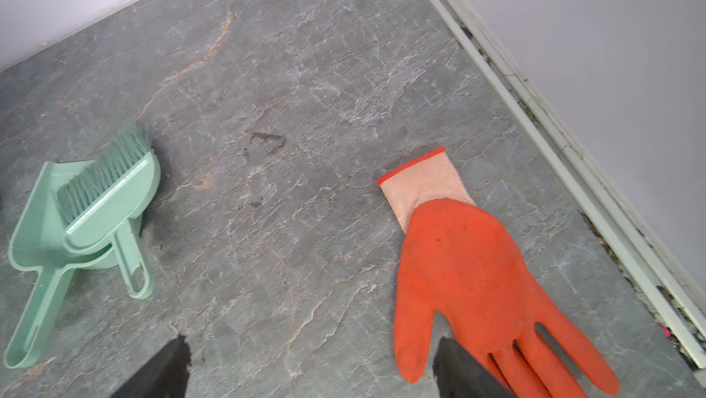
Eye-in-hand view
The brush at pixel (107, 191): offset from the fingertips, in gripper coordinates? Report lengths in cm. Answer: Measured from the fingertips in the tool frame, the brush at pixel (107, 191) lies 21.7 cm to the left, 5.5 cm down and 22.0 cm forward.
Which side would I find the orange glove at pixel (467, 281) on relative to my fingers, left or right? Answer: Right.
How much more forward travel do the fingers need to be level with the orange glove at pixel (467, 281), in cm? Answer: Still 11.0 cm.
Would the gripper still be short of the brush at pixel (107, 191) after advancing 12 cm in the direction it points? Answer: Yes
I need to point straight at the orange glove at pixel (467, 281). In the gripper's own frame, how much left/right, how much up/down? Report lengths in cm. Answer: Go 12.3 cm to the right and 7.4 cm down.
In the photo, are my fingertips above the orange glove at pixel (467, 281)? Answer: No.
